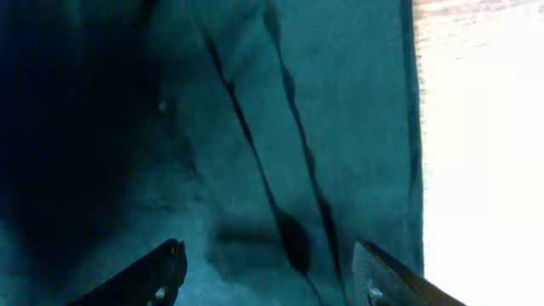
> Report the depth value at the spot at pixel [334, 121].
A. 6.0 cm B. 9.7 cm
B
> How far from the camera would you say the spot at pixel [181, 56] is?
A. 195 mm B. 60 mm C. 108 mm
C
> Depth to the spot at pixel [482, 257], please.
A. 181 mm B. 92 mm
B
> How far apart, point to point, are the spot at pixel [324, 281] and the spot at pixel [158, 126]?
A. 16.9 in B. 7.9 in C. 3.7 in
C
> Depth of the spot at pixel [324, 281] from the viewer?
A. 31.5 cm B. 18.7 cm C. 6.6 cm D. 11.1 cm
D
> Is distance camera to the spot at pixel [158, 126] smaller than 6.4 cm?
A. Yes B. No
B
